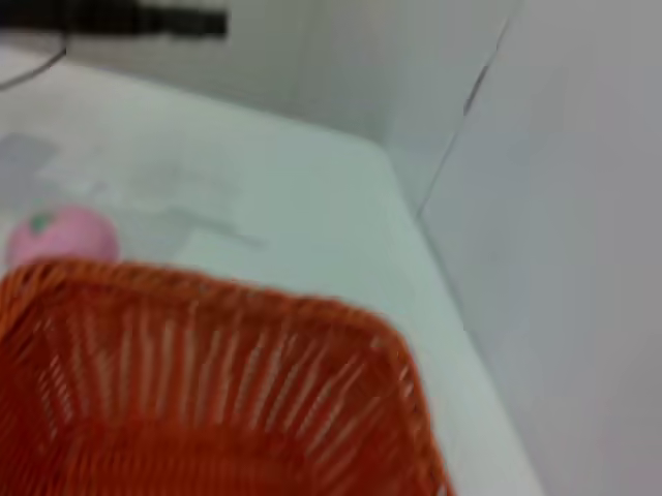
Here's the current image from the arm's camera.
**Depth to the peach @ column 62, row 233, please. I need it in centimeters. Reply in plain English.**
Relative to the camera, the peach @ column 62, row 233 sits at a depth of 40.6 cm.

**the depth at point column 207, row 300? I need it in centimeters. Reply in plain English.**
The depth of point column 207, row 300 is 37.1 cm.

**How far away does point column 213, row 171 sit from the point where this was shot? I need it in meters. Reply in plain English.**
The estimated depth of point column 213, row 171 from the camera is 0.669 m.

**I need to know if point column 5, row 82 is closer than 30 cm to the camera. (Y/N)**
N

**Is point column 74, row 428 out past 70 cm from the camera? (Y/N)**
N

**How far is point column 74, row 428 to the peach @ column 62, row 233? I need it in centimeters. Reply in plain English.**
Point column 74, row 428 and the peach @ column 62, row 233 sit about 12.3 cm from each other.

